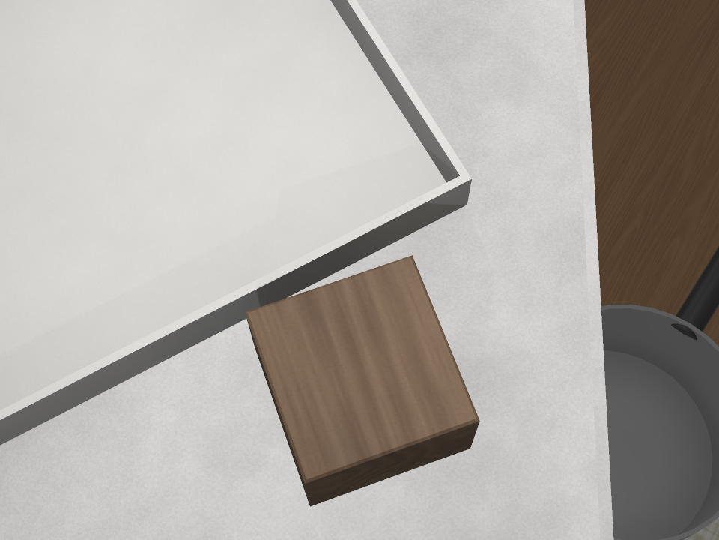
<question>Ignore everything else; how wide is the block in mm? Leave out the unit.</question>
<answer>53</answer>
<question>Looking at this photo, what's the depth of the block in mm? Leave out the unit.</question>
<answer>349</answer>
